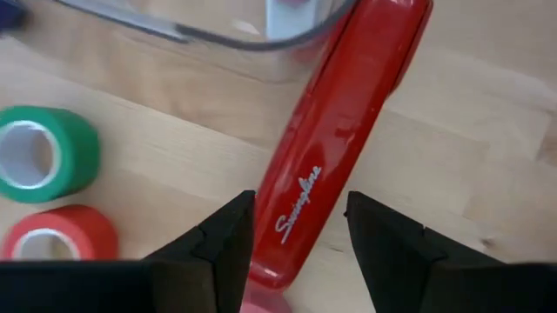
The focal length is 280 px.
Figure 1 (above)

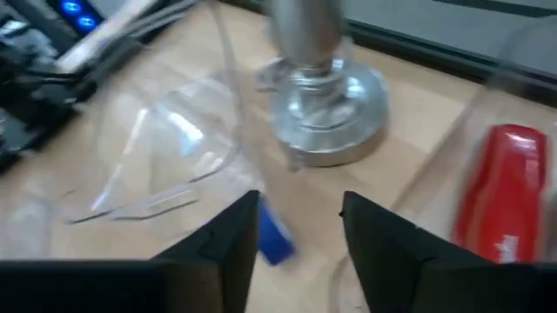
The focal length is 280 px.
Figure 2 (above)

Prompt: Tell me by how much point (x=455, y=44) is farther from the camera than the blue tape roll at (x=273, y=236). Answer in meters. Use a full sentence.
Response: Behind the blue tape roll at (x=273, y=236), at a greater camera distance, sits point (x=455, y=44), by 0.08 m.

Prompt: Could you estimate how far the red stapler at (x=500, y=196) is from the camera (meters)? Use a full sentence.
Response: In camera coordinates, the red stapler at (x=500, y=196) has a depth of 0.20 m.

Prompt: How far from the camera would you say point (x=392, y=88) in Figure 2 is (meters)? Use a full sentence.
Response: The scene depth at point (x=392, y=88) in Figure 2 is 0.33 m.

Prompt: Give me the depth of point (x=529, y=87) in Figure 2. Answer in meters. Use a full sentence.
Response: In camera coordinates, point (x=529, y=87) in Figure 2 has a depth of 0.28 m.

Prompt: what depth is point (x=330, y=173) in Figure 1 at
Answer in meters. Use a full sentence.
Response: Looking through the camera, point (x=330, y=173) in Figure 1 is about 0.13 m away.

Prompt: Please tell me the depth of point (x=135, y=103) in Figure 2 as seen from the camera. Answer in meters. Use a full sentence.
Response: From where the picture was taken, point (x=135, y=103) in Figure 2 is about 0.45 m away.

